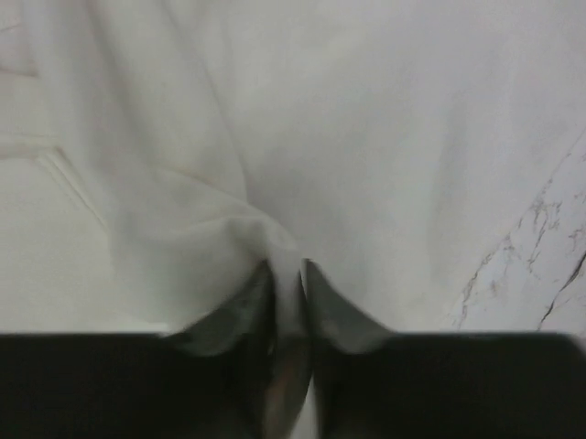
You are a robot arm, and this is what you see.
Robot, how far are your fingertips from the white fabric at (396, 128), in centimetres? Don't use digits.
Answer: Ten centimetres
